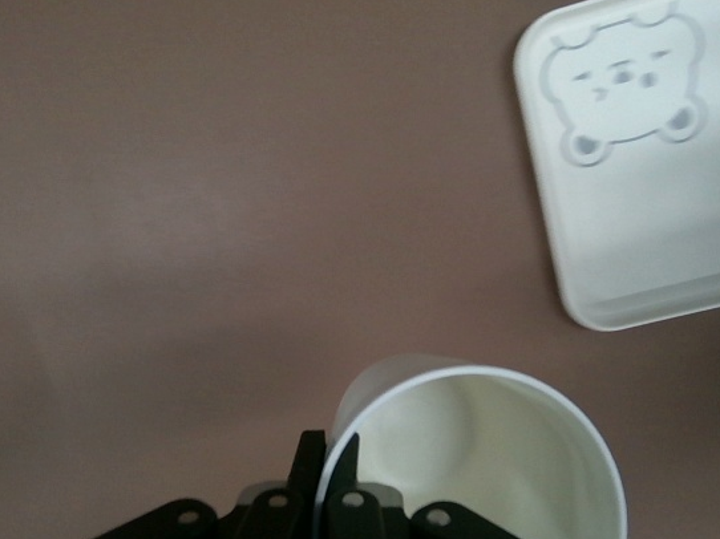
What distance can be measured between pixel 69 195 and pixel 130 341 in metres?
0.122

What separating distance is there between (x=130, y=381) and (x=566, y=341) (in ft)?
1.123

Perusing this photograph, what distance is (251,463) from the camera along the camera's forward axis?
41.5 centimetres

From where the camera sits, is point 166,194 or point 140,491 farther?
point 140,491

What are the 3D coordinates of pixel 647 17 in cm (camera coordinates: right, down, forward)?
(18.7, -16.4, 33.7)

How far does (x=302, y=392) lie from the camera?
1.317ft

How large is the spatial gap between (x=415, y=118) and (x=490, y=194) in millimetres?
75

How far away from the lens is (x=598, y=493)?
138mm

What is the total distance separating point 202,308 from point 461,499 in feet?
0.871

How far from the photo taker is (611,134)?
0.350 meters

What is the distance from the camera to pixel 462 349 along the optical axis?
1.263 feet

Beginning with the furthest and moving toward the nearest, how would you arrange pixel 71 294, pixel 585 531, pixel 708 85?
pixel 71 294 > pixel 708 85 > pixel 585 531

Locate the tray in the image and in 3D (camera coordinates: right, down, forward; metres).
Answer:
(675, 226), at (0.219, -0.030, 0.356)

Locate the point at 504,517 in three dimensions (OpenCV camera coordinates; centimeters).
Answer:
(5.0, 8.5, 17.4)

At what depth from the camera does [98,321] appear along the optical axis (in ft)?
1.338

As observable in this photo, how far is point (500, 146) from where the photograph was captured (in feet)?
1.182

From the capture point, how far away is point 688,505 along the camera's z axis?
1.273ft

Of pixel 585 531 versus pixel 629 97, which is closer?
pixel 585 531
